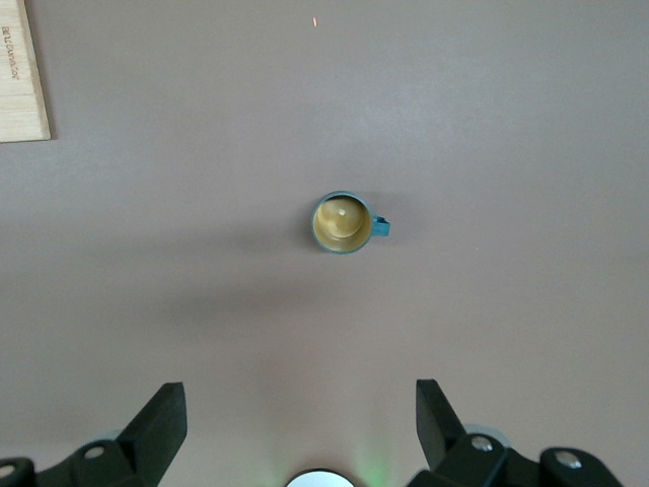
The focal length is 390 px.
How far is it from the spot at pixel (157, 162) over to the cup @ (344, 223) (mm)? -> 301 mm
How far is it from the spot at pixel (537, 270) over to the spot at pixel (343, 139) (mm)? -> 364 mm
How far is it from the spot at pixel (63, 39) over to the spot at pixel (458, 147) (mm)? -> 604 mm
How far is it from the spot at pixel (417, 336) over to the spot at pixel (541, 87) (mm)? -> 415 mm
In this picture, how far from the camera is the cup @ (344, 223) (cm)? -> 60.2 cm
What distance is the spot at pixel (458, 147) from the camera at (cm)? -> 57.9 cm
